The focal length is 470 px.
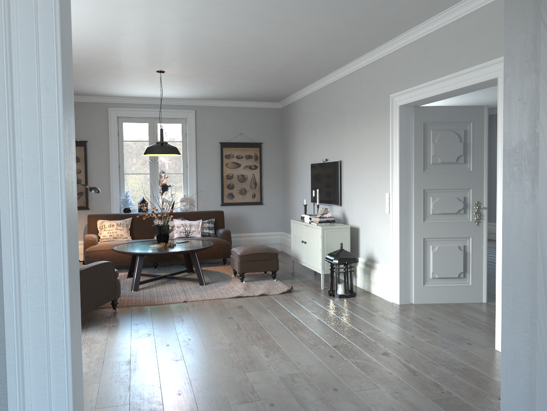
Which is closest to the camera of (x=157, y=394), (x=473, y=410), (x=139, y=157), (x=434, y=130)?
(x=473, y=410)

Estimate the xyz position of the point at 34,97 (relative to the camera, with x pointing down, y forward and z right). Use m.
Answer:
(-0.24, 1.08, -0.54)

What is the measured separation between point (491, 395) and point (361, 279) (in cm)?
288

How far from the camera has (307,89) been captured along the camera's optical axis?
24.0ft

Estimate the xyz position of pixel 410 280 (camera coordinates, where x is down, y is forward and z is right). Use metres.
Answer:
(0.82, 5.00, 1.45)

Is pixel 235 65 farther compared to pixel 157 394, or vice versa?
pixel 235 65

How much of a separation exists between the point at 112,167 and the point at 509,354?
286 inches

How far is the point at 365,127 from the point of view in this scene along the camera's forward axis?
5619mm

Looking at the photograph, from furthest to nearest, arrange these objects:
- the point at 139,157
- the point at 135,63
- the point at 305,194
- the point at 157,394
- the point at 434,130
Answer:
the point at 139,157 > the point at 305,194 > the point at 135,63 > the point at 434,130 > the point at 157,394

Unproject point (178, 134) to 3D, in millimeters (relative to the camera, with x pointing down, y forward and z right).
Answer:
(-1198, 8313, -1664)

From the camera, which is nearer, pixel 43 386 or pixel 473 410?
pixel 43 386

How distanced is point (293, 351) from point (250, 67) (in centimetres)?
367

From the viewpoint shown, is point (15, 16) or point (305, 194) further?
point (305, 194)

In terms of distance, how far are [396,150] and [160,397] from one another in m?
3.32

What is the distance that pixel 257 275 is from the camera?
655 centimetres

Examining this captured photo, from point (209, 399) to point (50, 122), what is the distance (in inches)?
88.4

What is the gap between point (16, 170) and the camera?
1.07 meters

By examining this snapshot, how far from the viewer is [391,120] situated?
4975mm

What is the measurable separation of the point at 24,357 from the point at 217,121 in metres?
7.58

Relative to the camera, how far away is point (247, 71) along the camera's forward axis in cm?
617

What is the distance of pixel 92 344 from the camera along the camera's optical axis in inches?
153

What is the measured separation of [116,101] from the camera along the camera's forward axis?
26.0 ft

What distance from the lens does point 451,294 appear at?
5.00 meters
